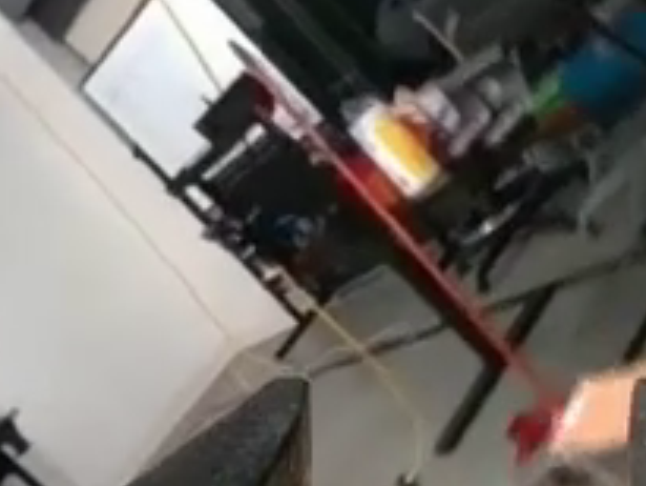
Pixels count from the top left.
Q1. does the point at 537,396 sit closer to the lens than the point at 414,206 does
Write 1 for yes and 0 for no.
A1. 0

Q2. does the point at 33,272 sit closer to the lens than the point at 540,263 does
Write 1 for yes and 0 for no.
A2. 0

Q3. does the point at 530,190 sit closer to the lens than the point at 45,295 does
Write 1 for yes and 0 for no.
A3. 1

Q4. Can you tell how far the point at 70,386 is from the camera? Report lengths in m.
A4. 4.63 m.

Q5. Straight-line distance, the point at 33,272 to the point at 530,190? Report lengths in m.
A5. 2.23 m.

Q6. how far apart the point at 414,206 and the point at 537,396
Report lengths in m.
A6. 0.79 m.

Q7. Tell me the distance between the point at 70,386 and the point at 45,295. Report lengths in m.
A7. 0.42 m.

